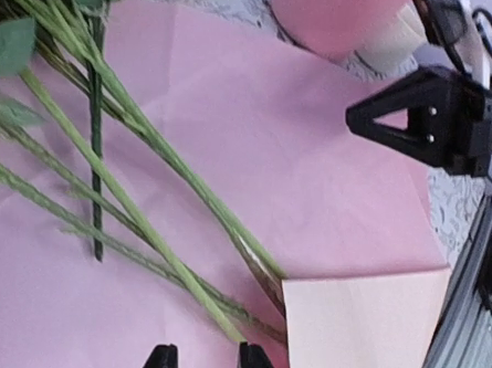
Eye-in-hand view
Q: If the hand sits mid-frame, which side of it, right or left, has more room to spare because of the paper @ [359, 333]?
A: left
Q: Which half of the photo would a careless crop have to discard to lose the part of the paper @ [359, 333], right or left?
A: right
